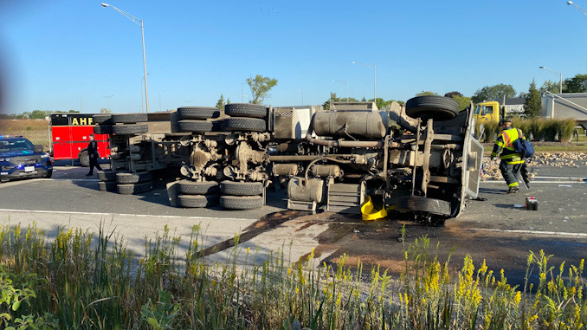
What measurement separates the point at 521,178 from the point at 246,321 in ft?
30.9

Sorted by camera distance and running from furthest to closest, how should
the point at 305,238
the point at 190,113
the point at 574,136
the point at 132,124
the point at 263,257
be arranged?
the point at 574,136 > the point at 132,124 > the point at 190,113 > the point at 305,238 > the point at 263,257

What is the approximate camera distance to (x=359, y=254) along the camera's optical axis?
5742 mm

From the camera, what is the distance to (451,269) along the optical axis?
4.77 metres

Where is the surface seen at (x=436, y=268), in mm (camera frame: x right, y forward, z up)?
(1051, 3098, -762)

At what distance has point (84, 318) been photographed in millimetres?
2926

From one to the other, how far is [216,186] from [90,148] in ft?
30.5

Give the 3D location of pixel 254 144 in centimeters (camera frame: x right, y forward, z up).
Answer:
(-87, 949, 47)

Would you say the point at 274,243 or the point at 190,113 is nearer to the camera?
the point at 274,243

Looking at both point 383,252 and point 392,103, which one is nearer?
point 383,252

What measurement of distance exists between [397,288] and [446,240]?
8.37 feet

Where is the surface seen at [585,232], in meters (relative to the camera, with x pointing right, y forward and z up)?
(4.46, 6.45, -1.03)

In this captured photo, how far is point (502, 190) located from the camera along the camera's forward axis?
1062 cm

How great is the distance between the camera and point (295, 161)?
30.5ft

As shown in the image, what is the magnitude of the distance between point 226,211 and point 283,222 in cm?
168

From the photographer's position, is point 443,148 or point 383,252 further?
point 443,148

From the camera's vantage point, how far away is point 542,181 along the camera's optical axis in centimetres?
1163

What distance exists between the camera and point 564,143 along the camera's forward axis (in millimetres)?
25625

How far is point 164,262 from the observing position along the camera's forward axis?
394 centimetres

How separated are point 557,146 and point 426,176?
19917 mm

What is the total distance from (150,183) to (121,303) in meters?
8.84

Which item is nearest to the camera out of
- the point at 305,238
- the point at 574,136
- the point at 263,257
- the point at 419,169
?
the point at 263,257

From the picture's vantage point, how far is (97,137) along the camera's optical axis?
23.0 m
